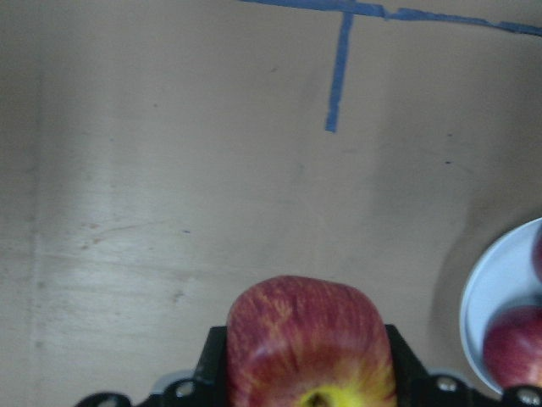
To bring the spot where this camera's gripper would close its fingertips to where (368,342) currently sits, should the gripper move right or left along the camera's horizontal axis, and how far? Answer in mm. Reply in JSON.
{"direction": "right", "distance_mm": 18}

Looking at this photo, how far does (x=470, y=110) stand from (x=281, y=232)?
19.5 centimetres

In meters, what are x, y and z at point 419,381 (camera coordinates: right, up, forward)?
(0.041, -0.052, 0.112)

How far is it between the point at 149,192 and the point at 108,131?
0.201 feet

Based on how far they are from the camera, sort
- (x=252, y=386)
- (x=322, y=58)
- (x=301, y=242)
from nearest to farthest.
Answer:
(x=252, y=386)
(x=322, y=58)
(x=301, y=242)

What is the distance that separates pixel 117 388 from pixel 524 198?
41.3cm

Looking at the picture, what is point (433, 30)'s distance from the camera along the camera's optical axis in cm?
32.8

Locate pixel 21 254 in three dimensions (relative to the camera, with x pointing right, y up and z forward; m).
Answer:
(-0.226, -0.048, 0.346)

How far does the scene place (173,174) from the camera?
33.9cm

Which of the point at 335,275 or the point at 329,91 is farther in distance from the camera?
the point at 335,275

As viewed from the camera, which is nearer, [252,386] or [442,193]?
[252,386]

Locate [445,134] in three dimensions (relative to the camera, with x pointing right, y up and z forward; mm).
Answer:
(148, 58, 340)

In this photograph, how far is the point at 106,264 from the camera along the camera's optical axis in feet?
1.146

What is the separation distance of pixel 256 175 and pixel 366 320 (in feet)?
0.743

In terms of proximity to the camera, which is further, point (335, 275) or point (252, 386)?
point (335, 275)

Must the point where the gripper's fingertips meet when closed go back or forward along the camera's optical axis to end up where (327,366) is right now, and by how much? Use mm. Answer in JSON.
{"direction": "back", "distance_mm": 42}

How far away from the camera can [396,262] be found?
35.6 cm

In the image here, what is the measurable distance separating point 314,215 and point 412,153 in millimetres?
101

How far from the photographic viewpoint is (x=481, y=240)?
0.355 metres

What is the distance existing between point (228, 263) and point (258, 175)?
84 millimetres

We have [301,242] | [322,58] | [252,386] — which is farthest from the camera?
[301,242]

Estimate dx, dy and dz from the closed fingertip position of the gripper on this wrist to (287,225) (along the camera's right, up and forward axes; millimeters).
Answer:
(-1, 38, 189)

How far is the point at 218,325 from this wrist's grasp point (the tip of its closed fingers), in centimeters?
21.8

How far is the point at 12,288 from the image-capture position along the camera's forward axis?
1.149 feet

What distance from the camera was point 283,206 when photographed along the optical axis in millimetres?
346

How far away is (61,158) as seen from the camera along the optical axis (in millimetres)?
335

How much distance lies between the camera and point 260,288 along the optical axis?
0.457 ft
